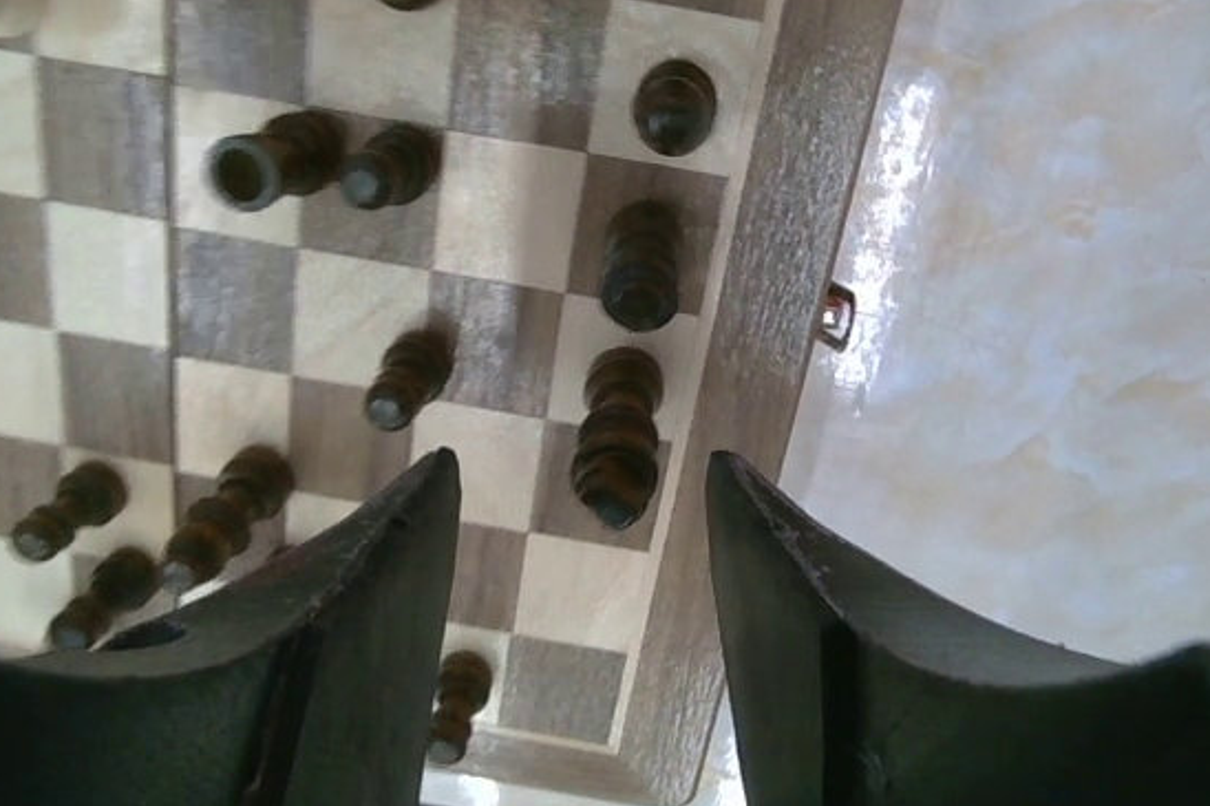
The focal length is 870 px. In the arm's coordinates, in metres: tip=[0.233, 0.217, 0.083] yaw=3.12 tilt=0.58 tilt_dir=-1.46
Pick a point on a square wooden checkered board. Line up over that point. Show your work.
Square wooden checkered board: pixel (91, 310)
Going straight down, the gripper lands at: (583, 473)
Error right in the picture ≈ -0.118 m
Error up in the picture ≈ 0.014 m
Picture right, in the arm's axes = (cos(yaw), sin(yaw)) = (cos(3.12), sin(3.12)) = (-1.000, 0.022)
Picture up, in the arm's axes = (-sin(yaw), cos(yaw)) = (-0.022, -1.000)
Move = error right · picture right + error up · picture up = -0.118 · (-1.000, 0.022) + 0.014 · (-0.022, -1.000) = (0.118, -0.017) m
Target = tip + move = (0.233, 0.217) + (0.118, -0.017) = (0.351, 0.200) m
Length of the move = √(0.118² + (-0.017)²) = 0.119 m
Lined up before moving (within 0.02 m)? 0.119 ≥ 0.02, so no
